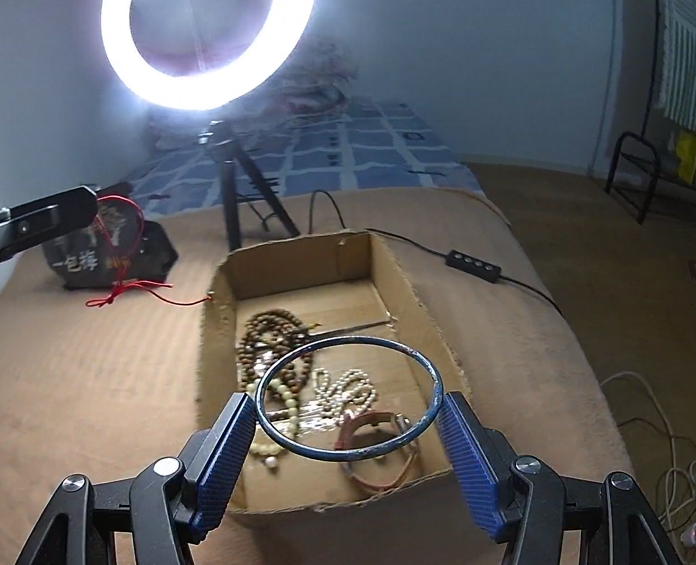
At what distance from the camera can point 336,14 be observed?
1160 millimetres

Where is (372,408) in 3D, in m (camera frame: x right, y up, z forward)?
(0.020, -0.100, 0.261)

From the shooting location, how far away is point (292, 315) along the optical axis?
1.095 feet

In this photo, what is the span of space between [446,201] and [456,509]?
470 mm

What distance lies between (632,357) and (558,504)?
0.91 meters

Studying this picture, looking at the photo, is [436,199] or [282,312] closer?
[282,312]

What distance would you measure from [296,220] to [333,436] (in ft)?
1.16

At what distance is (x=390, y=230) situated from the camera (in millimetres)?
481

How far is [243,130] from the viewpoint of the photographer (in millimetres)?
1046

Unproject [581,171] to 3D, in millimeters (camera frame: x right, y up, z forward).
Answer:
(1336, 668, 1571)

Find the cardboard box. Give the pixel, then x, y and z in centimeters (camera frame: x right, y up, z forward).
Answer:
(411, 293), at (5.4, -0.9, 28.6)

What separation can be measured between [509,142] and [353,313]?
1637 mm

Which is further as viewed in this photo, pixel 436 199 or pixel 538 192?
pixel 538 192

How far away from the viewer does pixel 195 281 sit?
41.9 centimetres

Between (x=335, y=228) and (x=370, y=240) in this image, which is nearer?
(x=370, y=240)

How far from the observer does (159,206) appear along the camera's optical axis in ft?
2.10

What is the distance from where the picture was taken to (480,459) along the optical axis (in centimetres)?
7.6

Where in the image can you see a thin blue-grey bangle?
(349, 398)

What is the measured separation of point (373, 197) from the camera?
1.855ft
